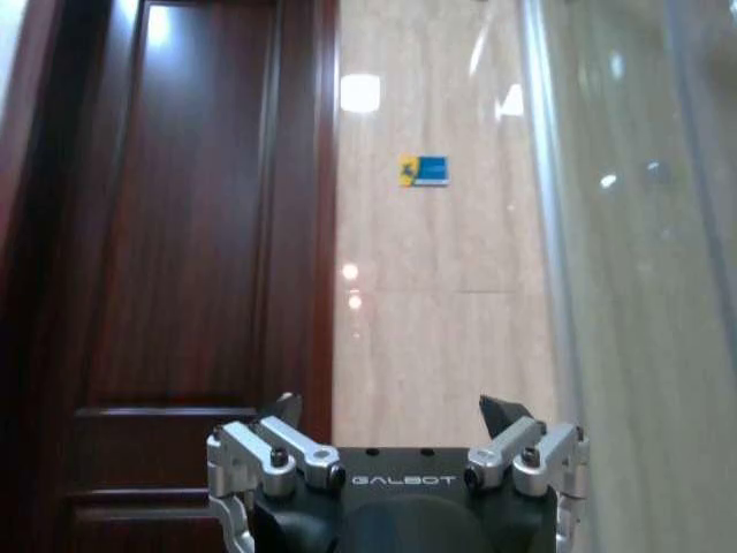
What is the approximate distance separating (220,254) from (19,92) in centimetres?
60.9

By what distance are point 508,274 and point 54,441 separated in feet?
3.850

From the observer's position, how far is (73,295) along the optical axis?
3.274ft

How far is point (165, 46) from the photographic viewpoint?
116.8cm

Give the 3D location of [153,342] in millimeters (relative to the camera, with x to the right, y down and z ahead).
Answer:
(-576, 123, 974)

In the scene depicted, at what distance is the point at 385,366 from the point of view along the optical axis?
2.903 ft

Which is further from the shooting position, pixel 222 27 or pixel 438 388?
pixel 222 27

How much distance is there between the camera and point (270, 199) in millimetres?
1063

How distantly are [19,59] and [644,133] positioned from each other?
1690 millimetres

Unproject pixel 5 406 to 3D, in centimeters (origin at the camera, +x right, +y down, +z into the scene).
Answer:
(-86.7, 22.3, 87.5)

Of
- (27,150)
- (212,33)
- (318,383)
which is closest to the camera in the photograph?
(318,383)

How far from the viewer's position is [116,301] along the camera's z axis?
99.1cm

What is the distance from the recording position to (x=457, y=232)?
3.164ft

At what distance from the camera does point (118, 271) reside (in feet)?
3.300

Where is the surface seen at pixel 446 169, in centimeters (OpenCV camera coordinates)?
(19.1, -21.7, 98.2)

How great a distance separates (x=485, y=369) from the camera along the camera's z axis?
0.886m

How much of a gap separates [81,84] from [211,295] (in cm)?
64.3

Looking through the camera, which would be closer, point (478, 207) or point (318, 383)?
point (318, 383)

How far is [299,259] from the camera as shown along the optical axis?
1.021 metres

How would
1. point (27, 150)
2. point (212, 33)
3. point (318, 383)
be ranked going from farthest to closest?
point (212, 33) → point (27, 150) → point (318, 383)

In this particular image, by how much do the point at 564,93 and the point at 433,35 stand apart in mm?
375

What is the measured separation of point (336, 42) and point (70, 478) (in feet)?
3.566
